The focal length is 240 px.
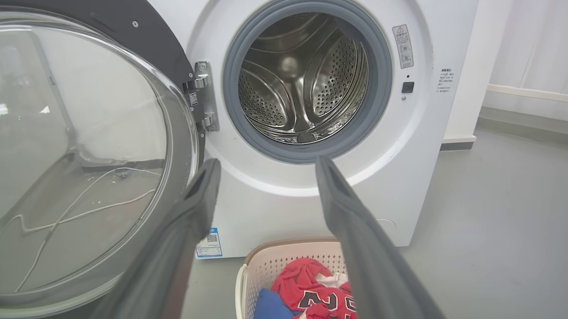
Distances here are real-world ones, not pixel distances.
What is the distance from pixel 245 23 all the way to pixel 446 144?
3.991 ft

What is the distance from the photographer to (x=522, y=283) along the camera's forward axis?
0.610 m

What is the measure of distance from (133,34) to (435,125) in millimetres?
569

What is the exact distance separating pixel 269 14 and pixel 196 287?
664 mm

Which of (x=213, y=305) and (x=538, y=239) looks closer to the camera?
(x=213, y=305)

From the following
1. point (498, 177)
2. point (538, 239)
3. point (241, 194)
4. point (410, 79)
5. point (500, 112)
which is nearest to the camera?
point (410, 79)

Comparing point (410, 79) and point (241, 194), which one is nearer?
point (410, 79)

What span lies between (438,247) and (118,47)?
0.892 metres

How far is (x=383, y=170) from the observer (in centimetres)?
55.8

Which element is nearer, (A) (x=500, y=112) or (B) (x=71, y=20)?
(B) (x=71, y=20)

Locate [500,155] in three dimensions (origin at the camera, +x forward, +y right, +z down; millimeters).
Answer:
(1173, 1070, -18)

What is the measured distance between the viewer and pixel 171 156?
14.14 inches

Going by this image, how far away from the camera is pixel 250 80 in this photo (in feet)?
2.668

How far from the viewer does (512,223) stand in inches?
31.15

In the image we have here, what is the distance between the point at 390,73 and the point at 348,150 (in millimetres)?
183

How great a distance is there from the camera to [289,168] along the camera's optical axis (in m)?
0.561

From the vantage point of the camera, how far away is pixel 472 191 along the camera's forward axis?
0.950 meters

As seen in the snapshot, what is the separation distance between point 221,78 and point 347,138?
29.6cm

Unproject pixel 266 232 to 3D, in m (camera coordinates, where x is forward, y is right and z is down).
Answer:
(0.631, -0.047, 0.189)

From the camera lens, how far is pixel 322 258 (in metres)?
0.594

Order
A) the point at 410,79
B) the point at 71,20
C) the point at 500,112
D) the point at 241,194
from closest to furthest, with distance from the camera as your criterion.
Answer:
the point at 71,20, the point at 410,79, the point at 241,194, the point at 500,112

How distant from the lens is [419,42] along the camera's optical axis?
442mm

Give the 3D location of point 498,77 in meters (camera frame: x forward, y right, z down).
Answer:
(1.488, 1.374, -0.527)
